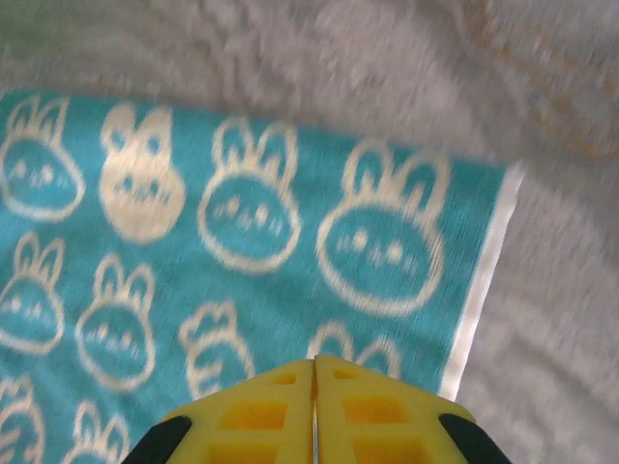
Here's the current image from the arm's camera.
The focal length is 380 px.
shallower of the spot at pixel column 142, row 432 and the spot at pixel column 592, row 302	The spot at pixel column 592, row 302
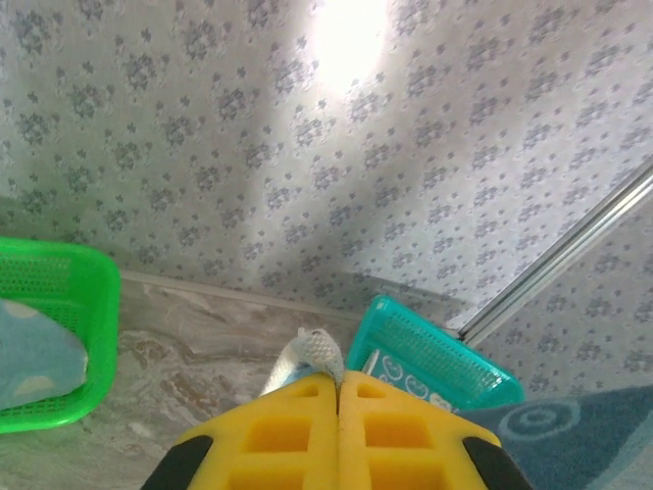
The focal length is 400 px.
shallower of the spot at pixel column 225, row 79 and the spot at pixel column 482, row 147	The spot at pixel column 225, row 79
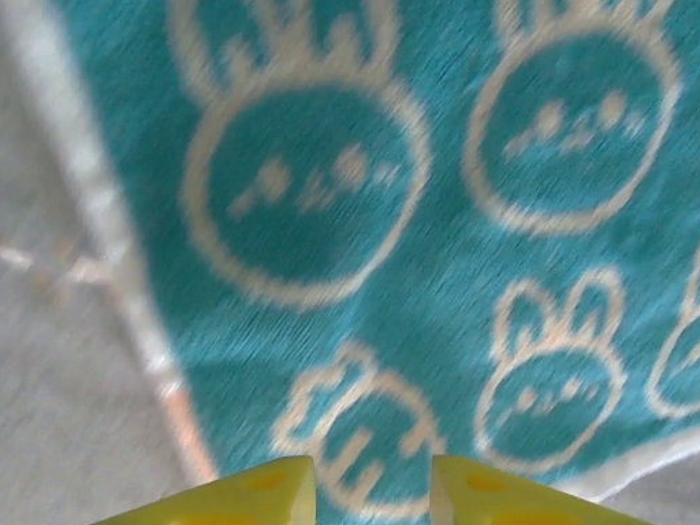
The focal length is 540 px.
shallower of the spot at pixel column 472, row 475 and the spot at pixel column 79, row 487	The spot at pixel column 472, row 475
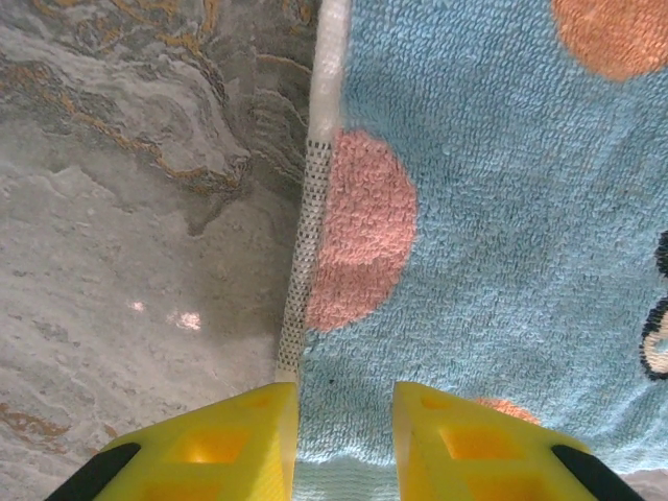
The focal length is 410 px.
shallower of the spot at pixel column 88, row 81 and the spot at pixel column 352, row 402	The spot at pixel column 88, row 81
